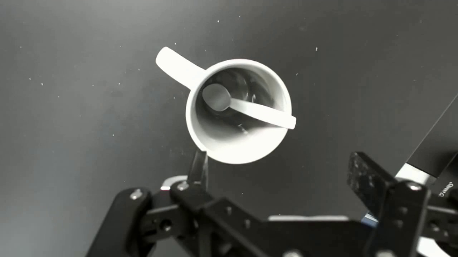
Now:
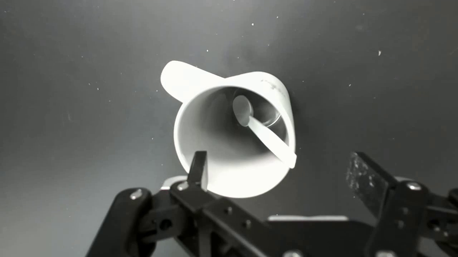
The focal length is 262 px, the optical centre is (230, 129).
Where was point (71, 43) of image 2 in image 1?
[4, 30]
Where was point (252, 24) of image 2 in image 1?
[218, 21]
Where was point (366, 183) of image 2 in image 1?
on the gripper
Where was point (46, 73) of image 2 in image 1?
out of view
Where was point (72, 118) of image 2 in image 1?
[3, 120]
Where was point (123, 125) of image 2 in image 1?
[76, 124]
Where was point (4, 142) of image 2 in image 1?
out of view
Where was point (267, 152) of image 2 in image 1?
[247, 131]
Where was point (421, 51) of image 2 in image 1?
[344, 48]
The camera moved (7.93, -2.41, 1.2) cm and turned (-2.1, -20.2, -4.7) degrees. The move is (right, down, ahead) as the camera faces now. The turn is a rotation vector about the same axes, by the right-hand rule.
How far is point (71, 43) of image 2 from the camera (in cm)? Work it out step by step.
Match in image 1: (4, 30)
Lens distortion: small
Without the rotation = (4, 30) rotated by (2.1, 20.2, 4.7) degrees = (137, 27)
Disparity in x = 137 - 71 = 66 px
Pixels from centre = 137 - 230 = -93 px
Depth = (focal length × move right - pixels from centre × move ahead) / disparity = (262 × 7.93 - (-93) × 1.2) / 66 = (2077.66 - (-111.6)) / 66 = 2189.26 / 66 = 33.2 cm
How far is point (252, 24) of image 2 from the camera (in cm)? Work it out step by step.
Match in image 1: (218, 21)
Lens distortion: small
Without the rotation = (218, 21) rotated by (2.1, 20.2, 4.7) degrees = (324, 7)
Disparity in x = 324 - 252 = 72 px
Pixels from centre = 324 - 230 = 94 px
Depth = (focal length × move right - pixels from centre × move ahead) / disparity = (262 × 7.93 - 94 × 1.2) / 72 = (2077.66 - 112.8) / 72 = 1964.86 / 72 = 27.3 cm
